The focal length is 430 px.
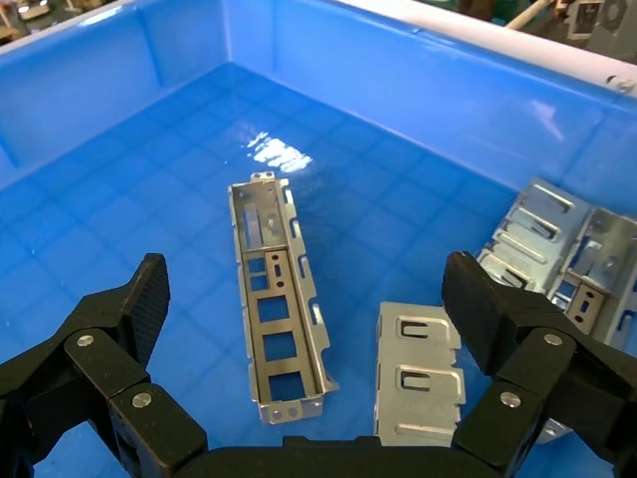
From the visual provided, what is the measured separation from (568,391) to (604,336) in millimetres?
115

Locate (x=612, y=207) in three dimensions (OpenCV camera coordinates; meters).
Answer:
(0.162, -0.017, 0.254)

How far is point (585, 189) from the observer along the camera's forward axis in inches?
10.16

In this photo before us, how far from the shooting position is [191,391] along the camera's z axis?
190 millimetres

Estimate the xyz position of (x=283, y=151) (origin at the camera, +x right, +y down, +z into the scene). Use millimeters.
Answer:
(-25, -60, 300)

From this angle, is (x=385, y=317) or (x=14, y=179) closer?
(x=385, y=317)

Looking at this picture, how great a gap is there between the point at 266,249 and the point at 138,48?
18.8cm

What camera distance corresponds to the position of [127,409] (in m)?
0.079

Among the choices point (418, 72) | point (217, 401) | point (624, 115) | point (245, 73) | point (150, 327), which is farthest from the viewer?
point (245, 73)

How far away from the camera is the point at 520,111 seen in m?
0.258

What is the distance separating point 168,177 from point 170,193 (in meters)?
0.015

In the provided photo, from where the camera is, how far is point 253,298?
0.216 meters

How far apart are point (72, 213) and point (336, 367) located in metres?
0.189

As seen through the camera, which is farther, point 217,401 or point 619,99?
point 619,99

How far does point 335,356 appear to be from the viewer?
0.204m

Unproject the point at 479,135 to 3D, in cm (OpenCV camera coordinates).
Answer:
(9.9, -6.4, 28.0)

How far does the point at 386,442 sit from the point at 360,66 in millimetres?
239

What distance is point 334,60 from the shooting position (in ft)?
1.024

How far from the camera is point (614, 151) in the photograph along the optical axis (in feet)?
0.788

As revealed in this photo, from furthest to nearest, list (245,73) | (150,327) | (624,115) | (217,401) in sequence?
(245,73) > (624,115) > (217,401) > (150,327)

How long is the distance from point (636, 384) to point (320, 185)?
8.07 inches

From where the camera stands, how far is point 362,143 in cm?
30.9

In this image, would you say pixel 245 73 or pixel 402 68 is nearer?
pixel 402 68
